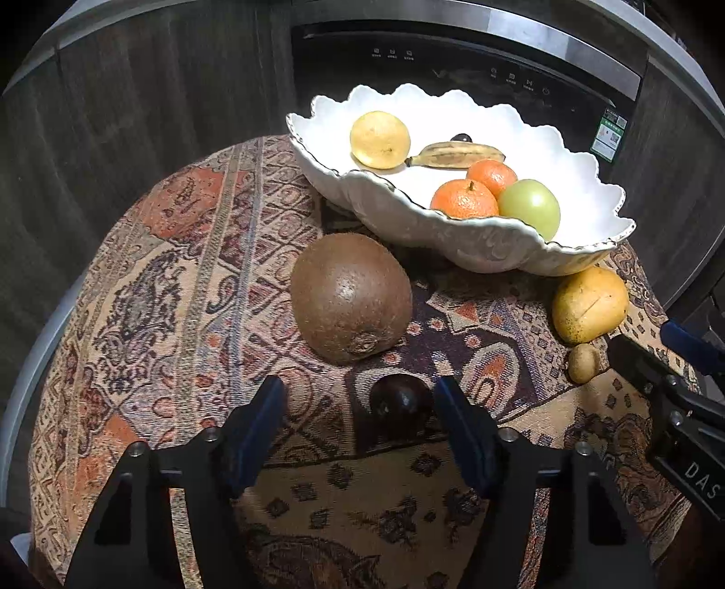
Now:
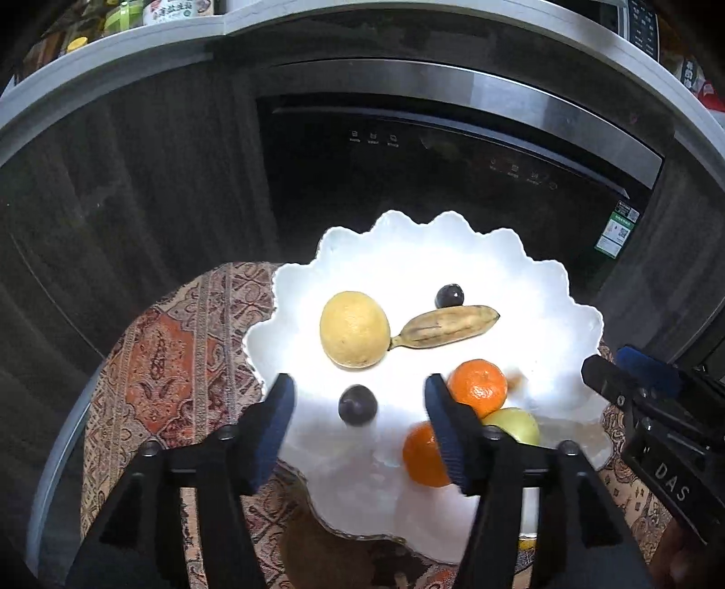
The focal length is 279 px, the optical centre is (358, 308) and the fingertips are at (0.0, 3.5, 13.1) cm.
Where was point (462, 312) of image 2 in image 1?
[472, 144]
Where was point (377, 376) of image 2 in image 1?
[399, 179]
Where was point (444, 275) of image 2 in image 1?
[456, 129]
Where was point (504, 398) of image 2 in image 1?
[517, 179]
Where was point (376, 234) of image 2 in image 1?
[396, 98]
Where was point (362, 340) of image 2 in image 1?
[388, 132]
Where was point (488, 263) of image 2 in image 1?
[492, 125]
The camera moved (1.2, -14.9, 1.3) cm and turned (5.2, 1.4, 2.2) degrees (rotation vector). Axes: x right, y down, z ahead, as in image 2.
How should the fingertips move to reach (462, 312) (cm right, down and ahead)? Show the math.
Same point in image 1: (472, 144)
Lens distortion: too large to triangulate
Estimated depth ≈ 22.8 cm
Right of the camera ≈ 8.9 cm
Down from the camera ≈ 0.4 cm
From the fingertips = (right, down, depth) − fingertips = (8.9, 0.4, 22.8) − (0.0, 3.5, 13.1) = (8.9, -3.1, 9.7) cm
Between the fingers? no
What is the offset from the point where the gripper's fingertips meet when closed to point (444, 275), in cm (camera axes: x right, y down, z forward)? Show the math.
Same point in image 1: (456, 129)
Lens distortion: too large to triangulate
Estimated depth ≈ 27.0 cm
Right of the camera ≈ 8.6 cm
Down from the camera ≈ -3.3 cm
From the fingertips = (right, down, depth) − fingertips = (8.6, -3.3, 27.0) − (0.0, 3.5, 13.1) = (8.6, -6.8, 13.9) cm
Between the fingers? no
